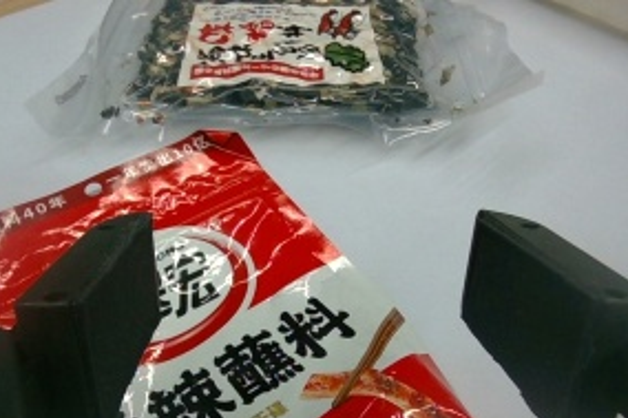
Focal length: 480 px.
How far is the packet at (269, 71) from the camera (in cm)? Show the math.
Real span ≈ 27.1 cm
Edge pixels: (67, 71), (529, 71)
Span in the image = 529 − 67 = 462 px
Depth = focal length × real span ÷ span in the image = 480 × 27.1 ÷ 462 = 28.2 cm
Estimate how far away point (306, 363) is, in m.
0.179
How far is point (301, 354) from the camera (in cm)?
18.2
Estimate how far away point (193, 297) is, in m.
0.204
